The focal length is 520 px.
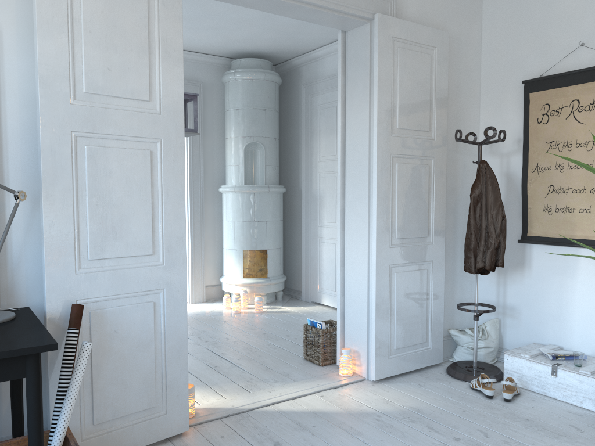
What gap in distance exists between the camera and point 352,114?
3429mm

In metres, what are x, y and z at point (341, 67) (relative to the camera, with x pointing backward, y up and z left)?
(-3.50, 1.12, -0.30)

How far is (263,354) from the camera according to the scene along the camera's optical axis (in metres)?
3.97

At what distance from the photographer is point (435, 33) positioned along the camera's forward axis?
3.48m

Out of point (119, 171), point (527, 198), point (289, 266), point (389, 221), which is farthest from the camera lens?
point (289, 266)

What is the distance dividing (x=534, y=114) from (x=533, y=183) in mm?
471

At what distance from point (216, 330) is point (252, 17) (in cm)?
283

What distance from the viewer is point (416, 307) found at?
353cm

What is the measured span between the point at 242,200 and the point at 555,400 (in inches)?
143

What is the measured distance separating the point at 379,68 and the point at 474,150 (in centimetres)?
116

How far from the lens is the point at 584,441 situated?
255 centimetres

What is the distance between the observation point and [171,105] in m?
2.47

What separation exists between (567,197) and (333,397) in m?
1.99

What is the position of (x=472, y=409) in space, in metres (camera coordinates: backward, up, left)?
(-2.95, -1.01, -1.00)

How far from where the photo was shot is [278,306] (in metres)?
5.69

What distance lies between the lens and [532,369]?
321cm

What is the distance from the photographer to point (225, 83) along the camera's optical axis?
19.0 feet

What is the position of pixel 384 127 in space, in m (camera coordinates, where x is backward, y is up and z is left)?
(-3.27, 0.67, -0.55)

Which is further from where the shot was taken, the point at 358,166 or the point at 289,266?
the point at 289,266

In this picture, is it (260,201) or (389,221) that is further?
(260,201)

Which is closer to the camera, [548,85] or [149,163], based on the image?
[149,163]

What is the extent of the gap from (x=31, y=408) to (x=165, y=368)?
37.2 inches

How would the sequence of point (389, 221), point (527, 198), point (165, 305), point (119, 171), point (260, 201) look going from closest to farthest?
point (119, 171) < point (165, 305) < point (389, 221) < point (527, 198) < point (260, 201)
